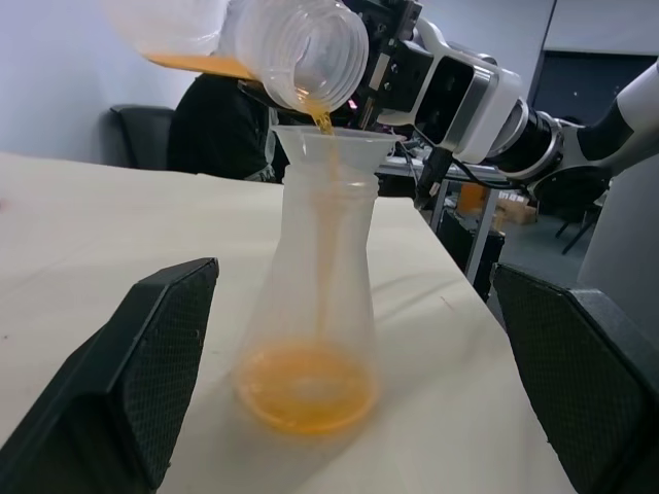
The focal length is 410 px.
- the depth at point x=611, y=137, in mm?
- 329 mm
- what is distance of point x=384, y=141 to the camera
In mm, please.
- 167 mm
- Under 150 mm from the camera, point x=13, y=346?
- no
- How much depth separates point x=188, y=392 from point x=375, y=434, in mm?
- 145 mm
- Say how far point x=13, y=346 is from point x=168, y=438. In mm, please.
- 264 mm
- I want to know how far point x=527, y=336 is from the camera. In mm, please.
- 84 mm
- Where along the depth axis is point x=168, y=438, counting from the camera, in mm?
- 71 mm
